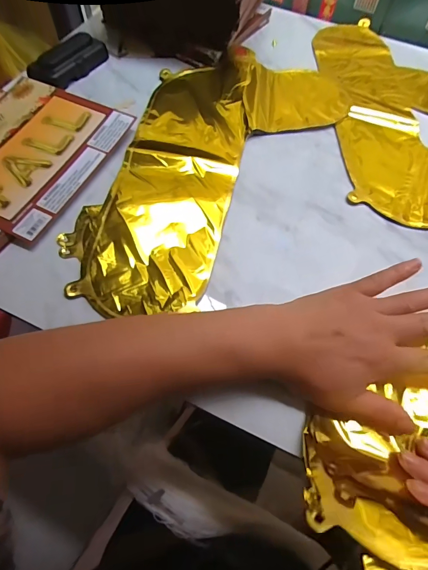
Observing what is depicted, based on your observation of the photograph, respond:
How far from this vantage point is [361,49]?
20.60 inches

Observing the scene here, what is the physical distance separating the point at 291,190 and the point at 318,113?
0.141 metres

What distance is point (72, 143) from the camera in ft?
1.317

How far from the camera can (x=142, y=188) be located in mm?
377

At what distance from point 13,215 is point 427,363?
0.386 m

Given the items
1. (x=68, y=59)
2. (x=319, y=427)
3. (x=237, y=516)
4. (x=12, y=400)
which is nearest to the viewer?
(x=12, y=400)

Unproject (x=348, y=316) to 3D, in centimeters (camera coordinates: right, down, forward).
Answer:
(10.3, 2.4, 27.6)

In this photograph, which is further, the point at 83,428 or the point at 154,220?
the point at 154,220

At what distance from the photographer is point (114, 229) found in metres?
0.355

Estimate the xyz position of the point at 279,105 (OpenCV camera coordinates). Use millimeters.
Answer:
(82, -224, 449)

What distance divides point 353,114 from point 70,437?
1.547 ft

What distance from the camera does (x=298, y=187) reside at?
0.391 meters

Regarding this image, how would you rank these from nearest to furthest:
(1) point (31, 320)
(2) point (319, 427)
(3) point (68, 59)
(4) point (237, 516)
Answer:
(2) point (319, 427)
(1) point (31, 320)
(4) point (237, 516)
(3) point (68, 59)

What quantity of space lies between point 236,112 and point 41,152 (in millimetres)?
229

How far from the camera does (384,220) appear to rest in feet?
1.235

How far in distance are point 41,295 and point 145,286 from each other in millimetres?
93

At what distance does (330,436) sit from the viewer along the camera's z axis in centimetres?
27.3

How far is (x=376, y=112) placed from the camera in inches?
18.07

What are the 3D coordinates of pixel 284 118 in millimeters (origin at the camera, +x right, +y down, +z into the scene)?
(86, -204, 442)

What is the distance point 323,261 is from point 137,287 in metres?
0.179

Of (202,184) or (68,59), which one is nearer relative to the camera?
(202,184)

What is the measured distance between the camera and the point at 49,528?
0.686 m

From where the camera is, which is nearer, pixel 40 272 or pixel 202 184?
pixel 40 272
